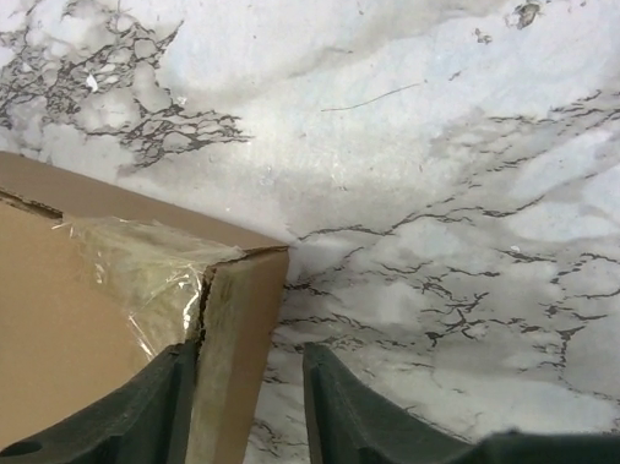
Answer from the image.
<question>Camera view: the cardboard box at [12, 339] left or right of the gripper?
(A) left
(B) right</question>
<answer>(A)</answer>
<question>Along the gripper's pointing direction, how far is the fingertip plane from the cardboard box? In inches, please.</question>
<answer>1.2 inches</answer>
